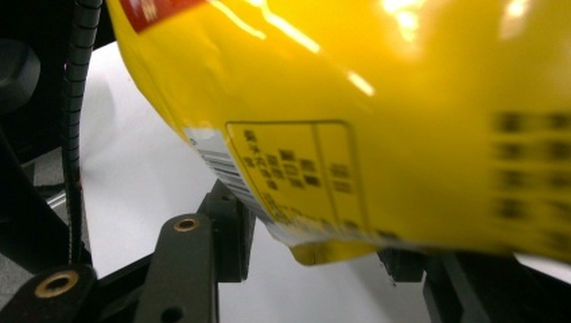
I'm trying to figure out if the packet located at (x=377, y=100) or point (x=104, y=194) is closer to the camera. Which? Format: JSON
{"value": "packet located at (x=377, y=100)"}
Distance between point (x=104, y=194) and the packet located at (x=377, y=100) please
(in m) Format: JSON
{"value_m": 0.209}
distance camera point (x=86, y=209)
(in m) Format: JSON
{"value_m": 0.196}
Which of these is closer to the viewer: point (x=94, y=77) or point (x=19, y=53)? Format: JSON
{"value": "point (x=19, y=53)"}
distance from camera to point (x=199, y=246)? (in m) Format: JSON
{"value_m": 0.063}
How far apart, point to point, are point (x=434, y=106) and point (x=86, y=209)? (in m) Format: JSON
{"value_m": 0.221}
